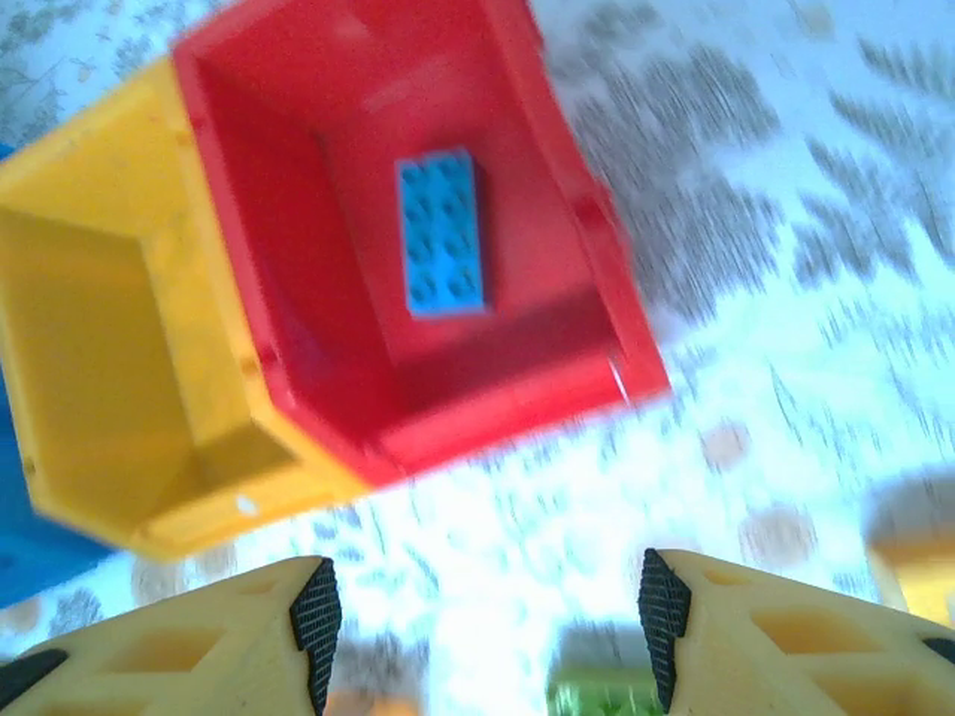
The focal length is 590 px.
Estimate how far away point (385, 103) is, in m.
0.264
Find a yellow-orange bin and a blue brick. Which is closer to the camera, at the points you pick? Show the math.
Yellow-orange bin: at (157, 448), depth ≈ 27.6 cm
Blue brick: at (436, 182), depth ≈ 23.7 cm
Depths: 23.7 < 27.6
Answer: blue brick
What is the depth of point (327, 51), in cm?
22.6
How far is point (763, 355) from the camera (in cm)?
21.8
